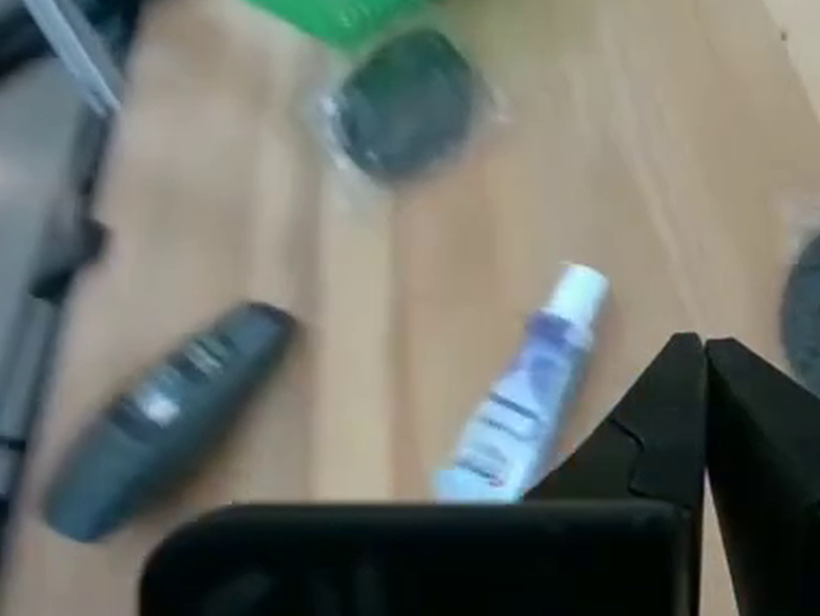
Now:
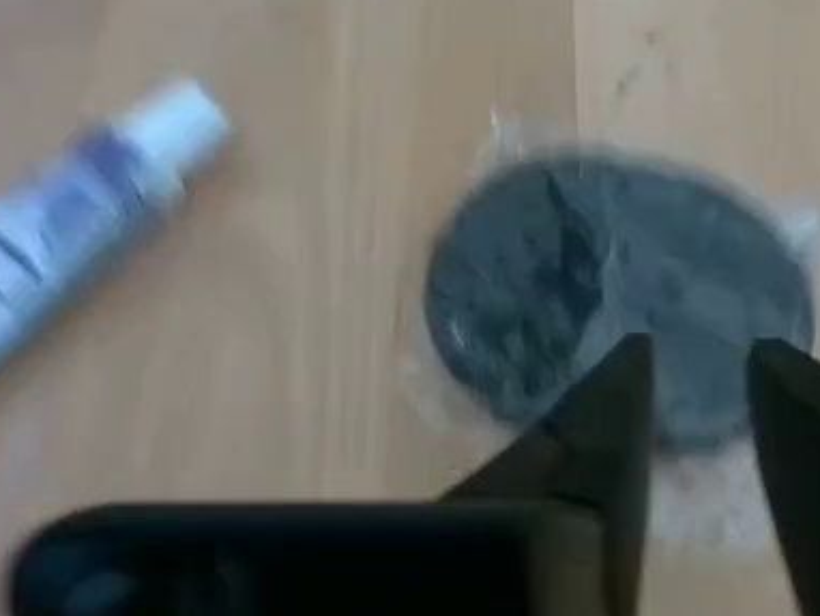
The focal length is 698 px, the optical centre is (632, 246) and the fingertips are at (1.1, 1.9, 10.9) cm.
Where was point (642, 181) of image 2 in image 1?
out of view
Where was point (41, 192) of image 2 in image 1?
[524, 366]
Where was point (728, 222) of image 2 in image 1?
out of view
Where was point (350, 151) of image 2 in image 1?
[689, 269]
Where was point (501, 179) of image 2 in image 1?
[806, 250]
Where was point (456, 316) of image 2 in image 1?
[816, 365]
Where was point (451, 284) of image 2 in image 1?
[803, 343]
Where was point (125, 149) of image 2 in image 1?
[559, 323]
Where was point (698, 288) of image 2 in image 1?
out of view
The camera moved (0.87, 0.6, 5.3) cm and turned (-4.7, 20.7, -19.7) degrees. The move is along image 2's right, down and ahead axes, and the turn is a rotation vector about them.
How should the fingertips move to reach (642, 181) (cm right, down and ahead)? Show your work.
In image 1: out of view, so can't triangulate
Estimated depth ≈ 18.7 cm
Right of the camera = (x - centre x) · depth / focal length = (642 - 632) · 18.7 / 698 = 0.3 cm
Down from the camera = (y - centre y) · depth / focal length = (181 - 246) · 18.7 / 698 = -1.7 cm
From the fingertips = (right, down, depth) - fingertips = (0.3, -1.7, 18.7) - (1.1, 1.9, 10.9) = (-0.8, -3.6, 7.8) cm
Between the fingers? no
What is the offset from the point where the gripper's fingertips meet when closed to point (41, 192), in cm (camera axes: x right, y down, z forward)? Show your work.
In image 1: (524, 366)
Lens distortion: small
Without the rotation = (524, 366) rotated by (4.7, -20.7, 19.7) degrees = (214, 225)
Disparity in x = 214 - 41 = 173 px
Pixels from centre = 214 - 632 = -418 px
Depth = (focal length · move right - pixels from centre · move ahead) / disparity = (698 · 0.87 - (-418) · 5.3) / 173 = (607.26 - (-2215.4)) / 173 = 2822.66 / 173 = 16.3 cm
Right of the camera ≈ -14.0 cm
Down from the camera ≈ -1.3 cm
From the fingertips = (right, down, depth) - fingertips = (-14.0, -1.3, 16.3) - (1.1, 1.9, 10.9) = (-15.1, -3.2, 5.4) cm
Between the fingers? no
